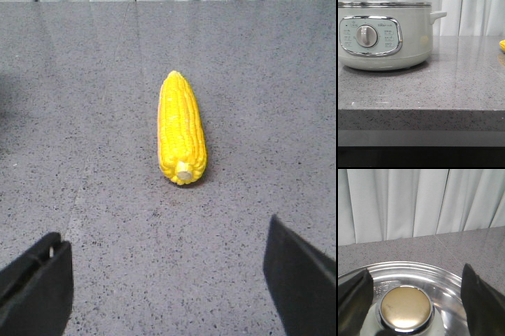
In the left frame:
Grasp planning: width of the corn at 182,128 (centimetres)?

Roughly 4.7 cm

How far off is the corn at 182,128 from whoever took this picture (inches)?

Roughly 14.0 in

